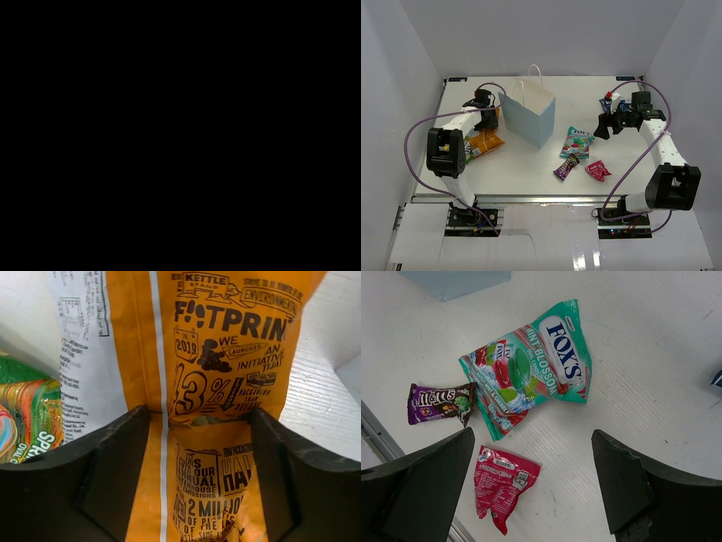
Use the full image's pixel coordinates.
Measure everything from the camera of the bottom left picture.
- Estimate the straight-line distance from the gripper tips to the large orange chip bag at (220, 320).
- 61 millimetres
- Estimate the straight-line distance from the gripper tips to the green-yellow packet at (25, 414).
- 121 millimetres
